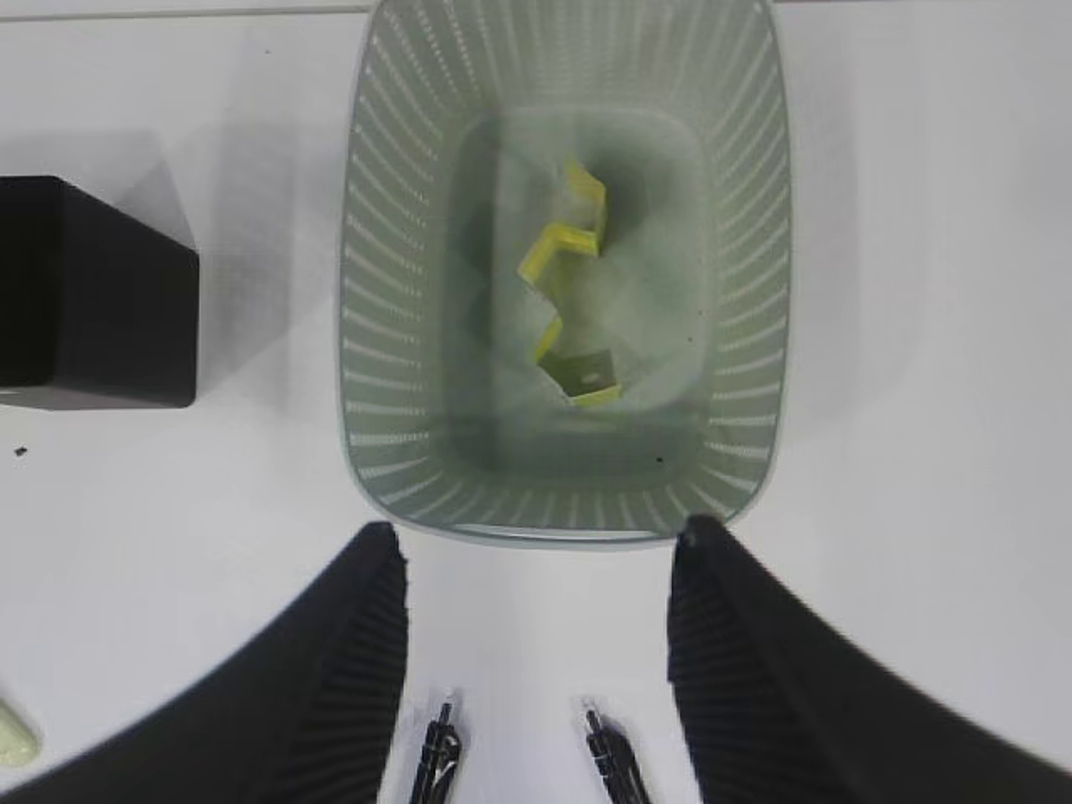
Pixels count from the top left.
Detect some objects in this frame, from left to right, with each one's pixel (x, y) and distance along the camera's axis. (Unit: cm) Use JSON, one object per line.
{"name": "pale yellow object", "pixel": [19, 746], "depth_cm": 36.5}
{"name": "black box", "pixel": [99, 307], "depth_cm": 30.8}
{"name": "black pen", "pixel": [443, 747], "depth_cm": 34.8}
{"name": "green plastic bin", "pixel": [466, 113], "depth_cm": 37.6}
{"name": "yellow object", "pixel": [588, 381], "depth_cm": 36.6}
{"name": "black pen", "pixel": [612, 752], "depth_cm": 34.3}

